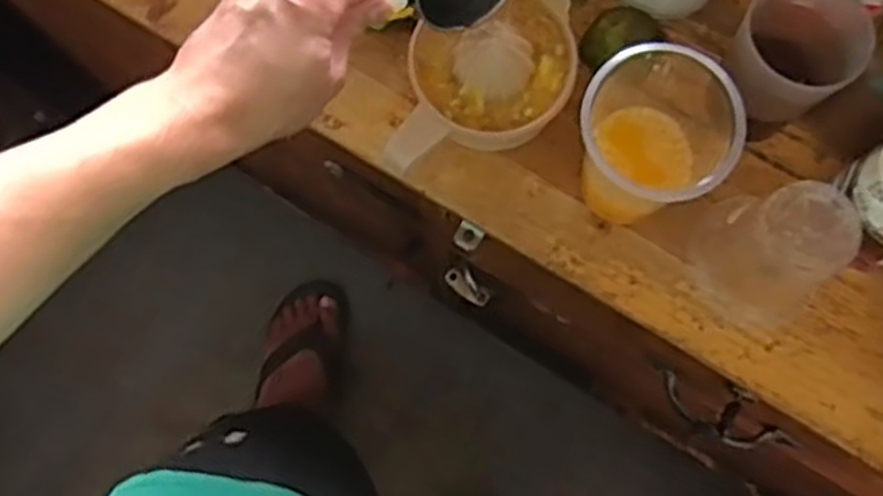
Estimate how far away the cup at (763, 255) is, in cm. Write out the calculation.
Edge pixels: (710, 307), (836, 186)
Actual size: about 11.1 cm
Apparent size = sqrt((836 - 710)^2 + (307 - 186)^2) = 175 px
Focal length: about 900 px
Depth = focal length * actual size / apparent size = 900 * 11.1 / 175 = 57.1 cm
